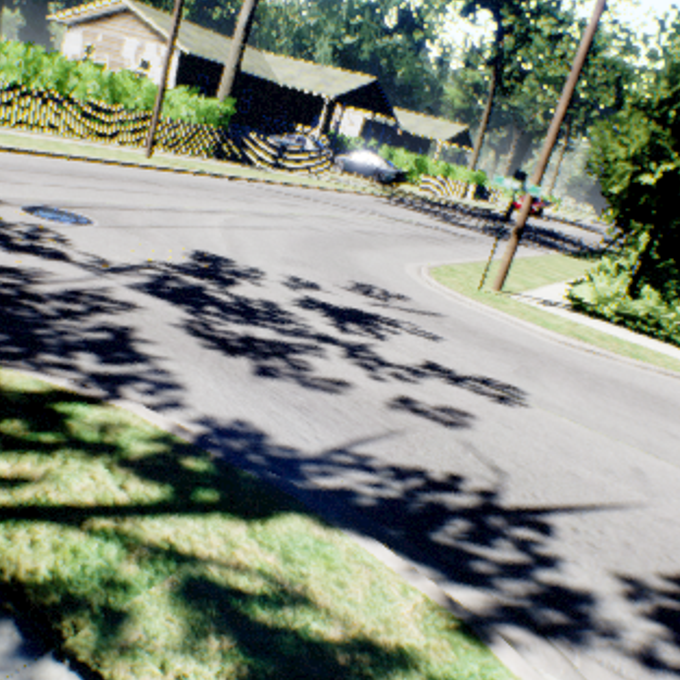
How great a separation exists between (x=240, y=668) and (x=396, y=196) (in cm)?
3525

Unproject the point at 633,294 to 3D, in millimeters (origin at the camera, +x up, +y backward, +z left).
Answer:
(982, -15205, -6101)

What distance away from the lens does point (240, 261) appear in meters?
11.1

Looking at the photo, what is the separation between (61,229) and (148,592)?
783 centimetres

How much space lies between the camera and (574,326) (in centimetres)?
1365

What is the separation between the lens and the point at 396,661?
11.1ft

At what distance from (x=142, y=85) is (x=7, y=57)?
871 cm

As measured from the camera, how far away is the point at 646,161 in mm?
14133

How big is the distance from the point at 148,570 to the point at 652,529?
14.3 ft

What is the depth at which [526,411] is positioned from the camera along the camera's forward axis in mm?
8055

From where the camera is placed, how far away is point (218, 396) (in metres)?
5.90

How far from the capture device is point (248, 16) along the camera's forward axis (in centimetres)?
2869

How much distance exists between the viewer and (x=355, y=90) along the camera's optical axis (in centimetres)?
4930

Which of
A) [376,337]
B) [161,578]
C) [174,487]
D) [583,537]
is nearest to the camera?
[161,578]

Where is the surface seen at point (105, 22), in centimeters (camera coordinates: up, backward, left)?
(2043, -4315, 1518)

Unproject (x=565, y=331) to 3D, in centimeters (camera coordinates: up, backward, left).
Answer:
(17, -1296, -402)

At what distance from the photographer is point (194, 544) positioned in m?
3.75

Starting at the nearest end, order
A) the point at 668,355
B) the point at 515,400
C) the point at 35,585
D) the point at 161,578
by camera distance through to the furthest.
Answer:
the point at 35,585 < the point at 161,578 < the point at 515,400 < the point at 668,355

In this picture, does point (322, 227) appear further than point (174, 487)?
Yes

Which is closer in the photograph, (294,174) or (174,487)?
(174,487)

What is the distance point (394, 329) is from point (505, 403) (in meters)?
2.25

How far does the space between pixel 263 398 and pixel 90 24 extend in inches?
1807

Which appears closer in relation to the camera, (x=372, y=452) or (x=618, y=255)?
(x=372, y=452)
